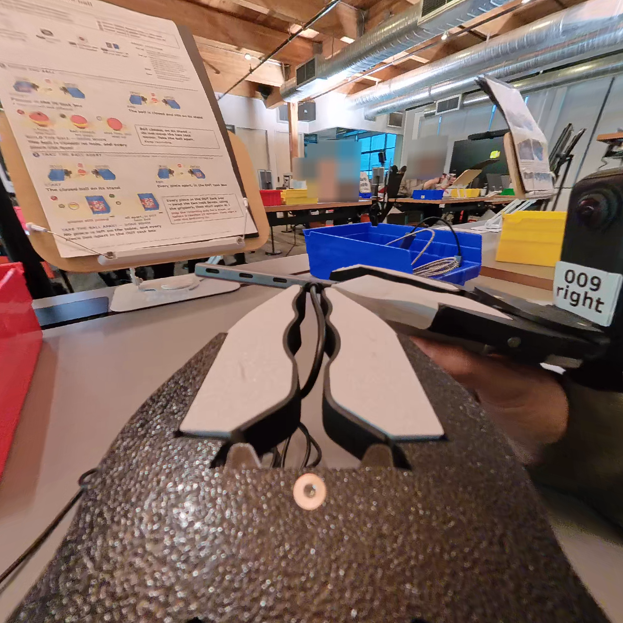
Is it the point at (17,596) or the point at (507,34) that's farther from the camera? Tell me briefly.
The point at (507,34) is more distant.
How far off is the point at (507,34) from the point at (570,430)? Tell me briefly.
The distance is about 6.71 m.
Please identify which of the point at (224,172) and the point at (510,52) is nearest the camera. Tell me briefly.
The point at (224,172), it seems.
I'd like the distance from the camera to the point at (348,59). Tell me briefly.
4.10 m from the camera.
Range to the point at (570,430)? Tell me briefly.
0.14 m, roughly.
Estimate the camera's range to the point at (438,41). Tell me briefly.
It's 4.24 m away.
